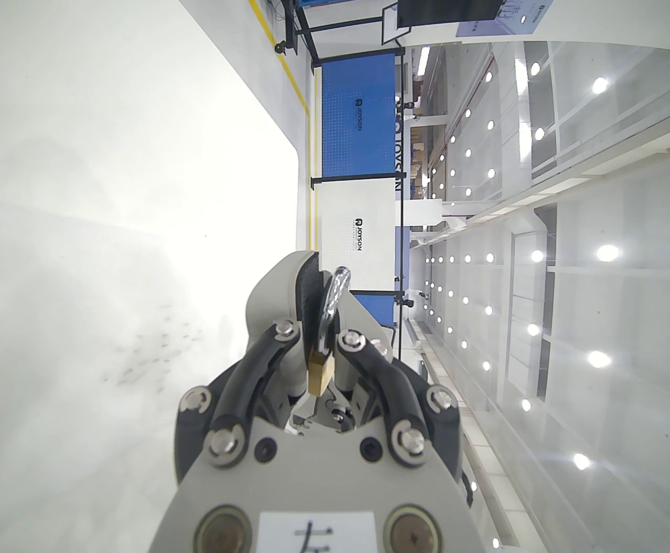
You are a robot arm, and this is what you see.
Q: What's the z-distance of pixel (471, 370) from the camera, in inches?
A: 231.3 inches.
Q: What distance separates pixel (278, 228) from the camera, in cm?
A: 54.2 centimeters.
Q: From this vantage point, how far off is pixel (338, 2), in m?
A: 2.218 meters.
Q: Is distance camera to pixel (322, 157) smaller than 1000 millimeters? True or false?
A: False.
